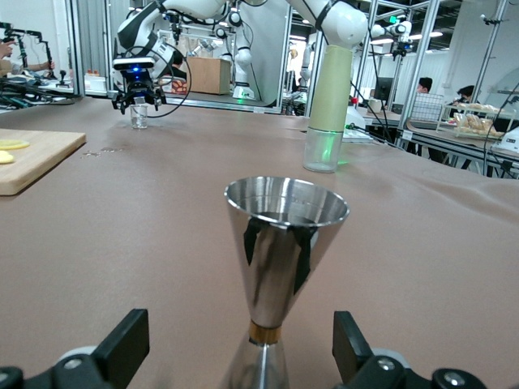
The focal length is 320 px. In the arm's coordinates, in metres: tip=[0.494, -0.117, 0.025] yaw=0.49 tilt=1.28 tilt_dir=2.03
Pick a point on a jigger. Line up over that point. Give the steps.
Jigger: at (278, 235)
Where the gripper would land: (242, 316)
Error right in the picture ≈ 0.010 m
Error up in the picture ≈ -0.039 m, after correcting for the viewing angle (in raw pixels, the point is above the landing spot)
Picture right, in the arm's axes = (cos(yaw), sin(yaw)) = (cos(0.49), sin(0.49)) = (0.882, 0.471)
Picture up, in the arm's axes = (-sin(yaw), cos(yaw)) = (-0.471, 0.882)
Move = error right × picture right + error up × picture up = 0.010 × (0.882, 0.471) + (-0.039) × (-0.471, 0.882) = (0.027, -0.030) m
Target = tip + move = (0.494, -0.117) + (0.027, -0.030) = (0.521, -0.147) m
Distance to move = √(0.027² + (-0.030)²) = 0.040 m
Lined up already (within 0.02 m)? 0.040 ≥ 0.02, so no
